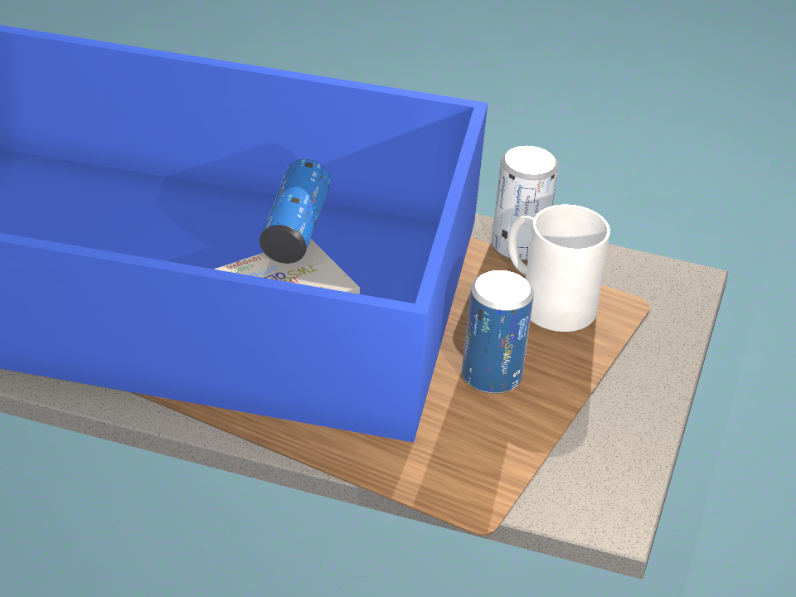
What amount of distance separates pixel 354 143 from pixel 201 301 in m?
0.40

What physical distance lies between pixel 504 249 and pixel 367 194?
0.588ft

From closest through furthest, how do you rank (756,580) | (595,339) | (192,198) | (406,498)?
(406,498) < (595,339) < (192,198) < (756,580)

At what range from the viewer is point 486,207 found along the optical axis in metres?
3.50

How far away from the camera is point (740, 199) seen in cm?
357.6

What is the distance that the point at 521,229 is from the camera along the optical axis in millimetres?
2293

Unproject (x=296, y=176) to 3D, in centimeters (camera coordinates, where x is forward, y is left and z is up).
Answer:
(225.1, 11.5, 13.8)

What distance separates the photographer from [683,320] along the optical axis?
226.1cm

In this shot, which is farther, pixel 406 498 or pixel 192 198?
pixel 192 198

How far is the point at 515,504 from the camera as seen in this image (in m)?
2.01

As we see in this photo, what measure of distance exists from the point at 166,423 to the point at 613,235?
5.064 ft

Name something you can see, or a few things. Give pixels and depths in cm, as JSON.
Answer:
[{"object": "mug", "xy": [563, 264], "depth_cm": 217.0}]

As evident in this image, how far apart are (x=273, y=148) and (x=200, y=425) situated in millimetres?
423

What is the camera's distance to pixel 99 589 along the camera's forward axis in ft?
8.96

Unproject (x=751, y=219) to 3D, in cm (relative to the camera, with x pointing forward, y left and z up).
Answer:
(353.0, -62.6, 14.0)

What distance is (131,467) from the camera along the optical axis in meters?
2.92

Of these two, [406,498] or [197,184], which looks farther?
[197,184]

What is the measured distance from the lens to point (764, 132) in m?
3.76
